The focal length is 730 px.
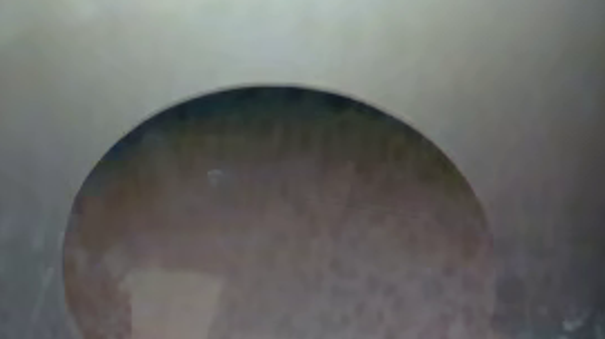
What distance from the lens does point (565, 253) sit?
0.250 feet

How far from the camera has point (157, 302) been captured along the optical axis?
7.9 centimetres

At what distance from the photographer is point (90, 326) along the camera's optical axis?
0.080 m

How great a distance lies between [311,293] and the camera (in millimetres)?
79

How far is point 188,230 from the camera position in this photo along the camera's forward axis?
76 mm

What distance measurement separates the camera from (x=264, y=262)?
0.254 feet

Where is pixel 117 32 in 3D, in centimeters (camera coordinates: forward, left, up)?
(6.8, 1.7, 1.3)

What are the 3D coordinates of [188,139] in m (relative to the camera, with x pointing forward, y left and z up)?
(0.072, 0.011, 0.003)

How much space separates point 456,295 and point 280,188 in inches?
0.89

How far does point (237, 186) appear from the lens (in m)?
0.074

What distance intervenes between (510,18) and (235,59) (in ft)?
0.084

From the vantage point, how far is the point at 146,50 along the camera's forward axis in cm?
6.8

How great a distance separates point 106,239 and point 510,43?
0.045 metres

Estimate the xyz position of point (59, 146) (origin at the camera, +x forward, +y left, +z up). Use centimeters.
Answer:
(7.2, 2.4, 0.2)

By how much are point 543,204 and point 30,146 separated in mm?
52

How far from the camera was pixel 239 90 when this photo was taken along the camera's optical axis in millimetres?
70

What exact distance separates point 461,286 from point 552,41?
27 millimetres
